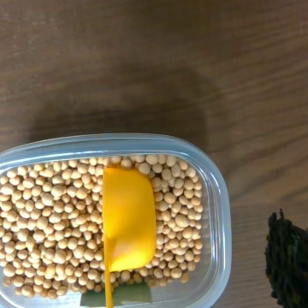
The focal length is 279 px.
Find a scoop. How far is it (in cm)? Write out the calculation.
Position in the image: (128, 224)
Opposite edges: (102, 236), (156, 236)
Span in the image = 156 - 102 = 54 px
Physical span: about 3.3 cm
Depth = focal length * physical span / span in the image = 279 * 3.3 / 54 = 17.0 cm
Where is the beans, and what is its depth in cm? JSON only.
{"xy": [45, 223], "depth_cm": 17.9}
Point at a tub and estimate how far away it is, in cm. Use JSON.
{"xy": [217, 213], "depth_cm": 16.7}
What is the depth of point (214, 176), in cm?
16.1
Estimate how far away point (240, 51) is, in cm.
21.9
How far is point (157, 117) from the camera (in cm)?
22.7
